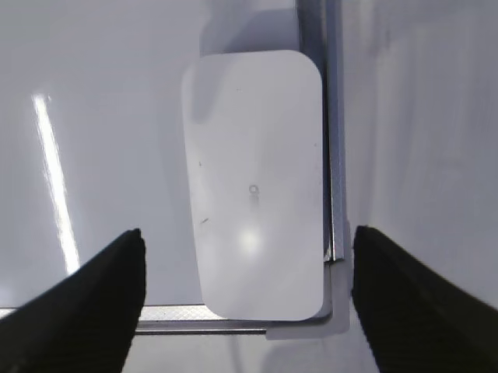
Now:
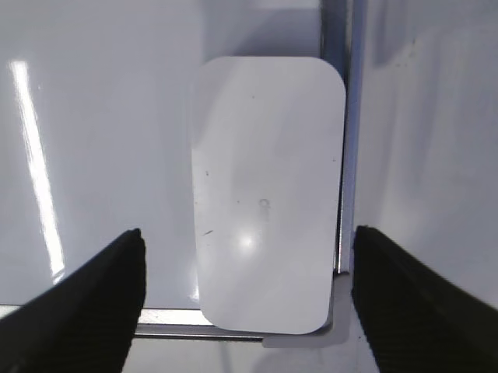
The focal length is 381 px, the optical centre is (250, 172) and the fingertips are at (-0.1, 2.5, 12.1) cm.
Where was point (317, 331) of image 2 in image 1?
[317, 319]
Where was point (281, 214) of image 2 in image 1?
[271, 201]
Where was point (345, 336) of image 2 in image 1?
[345, 325]
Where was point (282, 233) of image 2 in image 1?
[274, 220]
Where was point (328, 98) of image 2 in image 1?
[307, 87]
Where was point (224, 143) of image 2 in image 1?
[214, 134]
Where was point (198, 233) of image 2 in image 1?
[195, 223]
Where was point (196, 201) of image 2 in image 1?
[192, 192]
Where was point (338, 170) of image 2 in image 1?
[321, 154]
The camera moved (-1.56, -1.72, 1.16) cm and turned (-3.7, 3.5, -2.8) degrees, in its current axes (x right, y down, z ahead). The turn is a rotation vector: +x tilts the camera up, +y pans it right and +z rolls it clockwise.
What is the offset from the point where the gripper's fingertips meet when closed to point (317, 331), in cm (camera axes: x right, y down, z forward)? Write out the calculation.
In image 1: (317, 319)
Lens distortion: small
Corrected for the turn = (317, 319) rotated by (3.7, -3.5, 2.8) degrees = (286, 293)
Disparity in y = 293 - 331 = -38 px
Pixels from centre = 293 - 172 = 121 px
Depth = (focal length * move down - pixels from centre * move ahead) / disparity = (381 * (-1.72) - 121 * 1.16) / (-38) = (-655.32 - 140.36) / (-38) = -795.68 / (-38) = 20.9 cm
Right of the camera = (x - centre x) * depth / focal length = (317 - 250) * 20.9 / 381 = 3.7 cm
Down from the camera = (y - centre y) * depth / focal length = (331 - 172) * 20.9 / 381 = 8.7 cm
From the fingertips = (right, down, depth) - fingertips = (3.7, 8.7, 20.9) - (-0.1, 2.5, 12.1) = (3.8, 6.2, 8.8) cm
Between the fingers? no
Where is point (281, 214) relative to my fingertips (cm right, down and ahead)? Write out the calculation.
In image 1: (271, 201)
Lens distortion: small
Corrected for the turn = (271, 201) rotated by (3.7, -3.5, 2.8) degrees = (247, 177)
Disparity in y = 177 - 214 = -37 px
Pixels from centre = 177 - 172 = 5 px
Depth = (focal length * move down - pixels from centre * move ahead) / disparity = (381 * (-1.72) - 5 * 1.16) / (-37) = (-655.32 - 5.8) / (-37) = -661.12 / (-37) = 17.9 cm
Right of the camera = (x - centre x) * depth / focal length = (281 - 250) * 17.9 / 381 = 1.5 cm
Down from the camera = (y - centre y) * depth / focal length = (214 - 172) * 17.9 / 381 = 2.0 cm
From the fingertips = (right, down, depth) - fingertips = (1.5, 2.0, 17.9) - (-0.1, 2.5, 12.1) = (1.6, -0.5, 5.8) cm
Between the fingers? no
